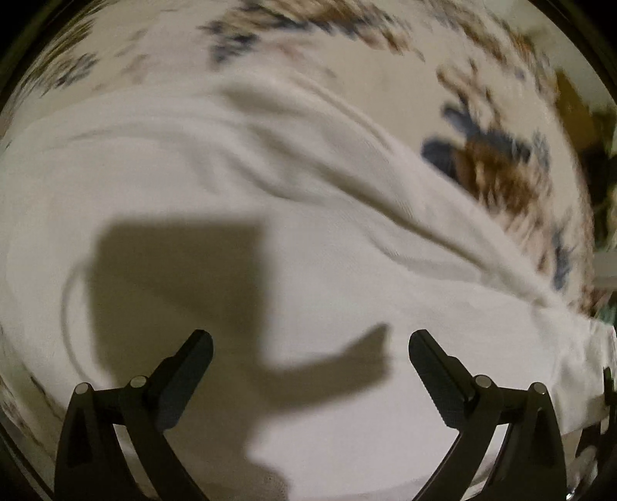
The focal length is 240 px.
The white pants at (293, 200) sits 12.1 centimeters from the camera.
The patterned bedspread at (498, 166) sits 14.8 centimeters from the camera.
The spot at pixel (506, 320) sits 14.5 centimeters from the camera.
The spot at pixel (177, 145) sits 11.0 centimeters from the camera.
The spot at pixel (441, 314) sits 13.4 centimeters from the camera.
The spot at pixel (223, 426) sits 10.8 centimeters from the camera.
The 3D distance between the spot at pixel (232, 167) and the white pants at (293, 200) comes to 3.9 centimeters.
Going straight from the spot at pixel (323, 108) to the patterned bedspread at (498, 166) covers 16.1 centimeters.
